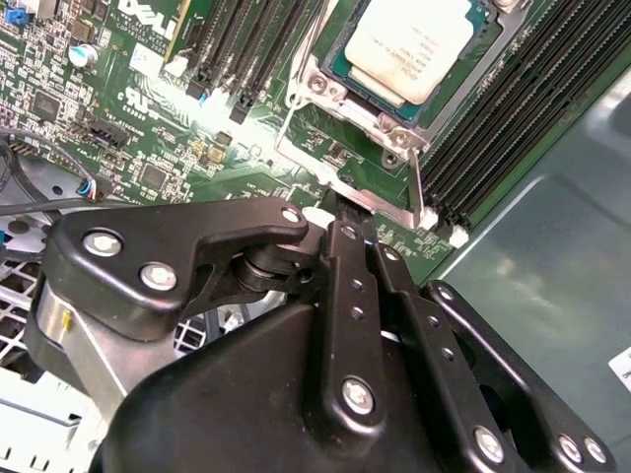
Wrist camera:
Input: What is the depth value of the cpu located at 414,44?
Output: ~16.2 cm.
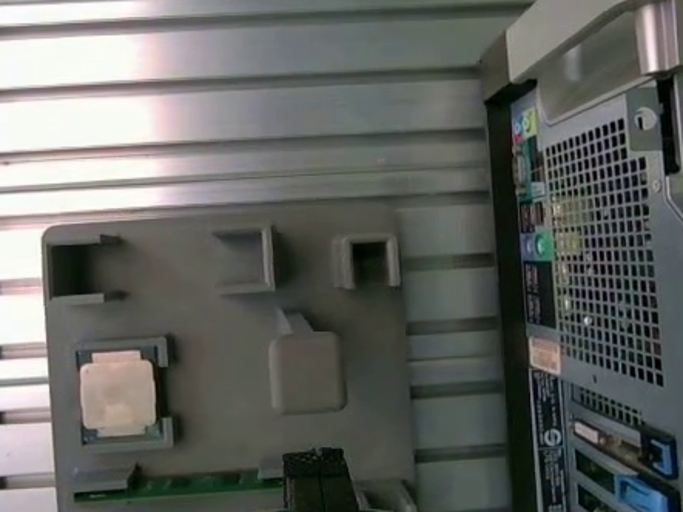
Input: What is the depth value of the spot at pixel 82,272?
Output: ~35.9 cm.
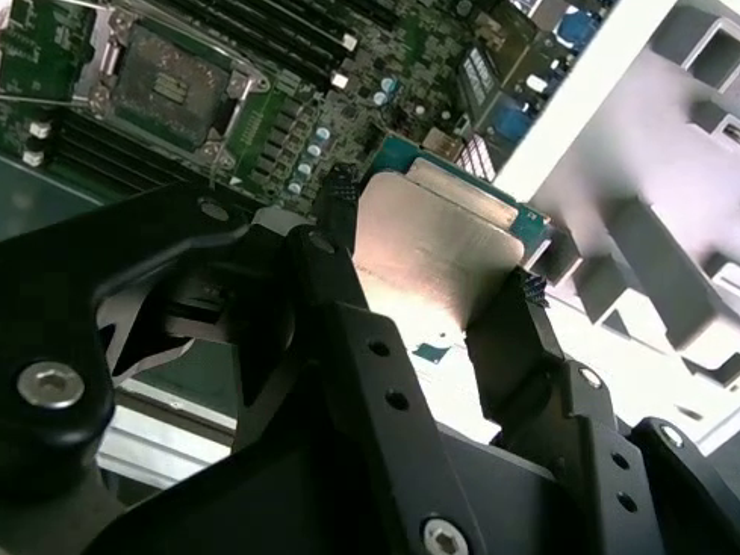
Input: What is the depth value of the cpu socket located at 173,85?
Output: ~36.0 cm.
